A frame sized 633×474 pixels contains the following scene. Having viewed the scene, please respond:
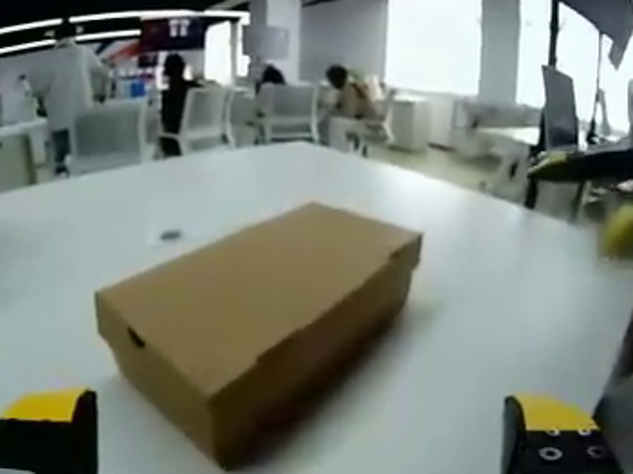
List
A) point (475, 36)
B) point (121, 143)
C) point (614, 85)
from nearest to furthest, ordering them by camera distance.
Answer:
point (121, 143) → point (614, 85) → point (475, 36)

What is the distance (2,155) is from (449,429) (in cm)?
329.0

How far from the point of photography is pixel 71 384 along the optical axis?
288 mm

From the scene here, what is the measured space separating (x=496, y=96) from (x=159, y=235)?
4515 mm

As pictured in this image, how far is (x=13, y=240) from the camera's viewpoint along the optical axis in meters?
0.548

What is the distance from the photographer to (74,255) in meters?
0.520

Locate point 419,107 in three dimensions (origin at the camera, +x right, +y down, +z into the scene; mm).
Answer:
(1253, -1553, 4309)

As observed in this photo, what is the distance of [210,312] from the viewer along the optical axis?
0.270 metres

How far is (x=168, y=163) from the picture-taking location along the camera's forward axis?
1057 millimetres

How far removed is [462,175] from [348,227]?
12.014 feet

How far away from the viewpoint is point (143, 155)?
2013 millimetres

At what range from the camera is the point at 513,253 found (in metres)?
0.584

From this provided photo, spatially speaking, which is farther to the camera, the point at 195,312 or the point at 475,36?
the point at 475,36

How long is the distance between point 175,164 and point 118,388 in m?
0.855

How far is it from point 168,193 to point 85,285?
388mm

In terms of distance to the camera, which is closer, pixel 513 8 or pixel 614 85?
pixel 614 85

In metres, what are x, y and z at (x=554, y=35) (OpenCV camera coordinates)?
(0.690, -0.566, 0.823)

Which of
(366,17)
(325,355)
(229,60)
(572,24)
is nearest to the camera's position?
(325,355)

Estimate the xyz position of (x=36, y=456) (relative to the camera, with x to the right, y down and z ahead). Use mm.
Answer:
(-64, 53, 60)

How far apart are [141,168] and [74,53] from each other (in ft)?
6.097

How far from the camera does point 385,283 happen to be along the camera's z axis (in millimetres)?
364

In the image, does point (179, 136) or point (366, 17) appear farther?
point (366, 17)

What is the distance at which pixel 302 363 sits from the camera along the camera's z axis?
0.276 metres
